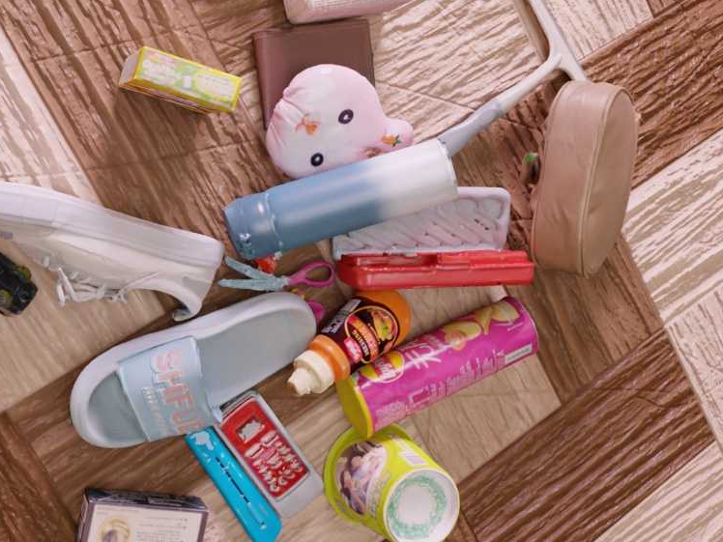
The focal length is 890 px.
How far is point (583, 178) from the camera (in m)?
0.899
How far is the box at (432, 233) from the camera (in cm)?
90.9
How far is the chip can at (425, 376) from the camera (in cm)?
92.6
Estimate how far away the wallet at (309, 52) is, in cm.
89.5
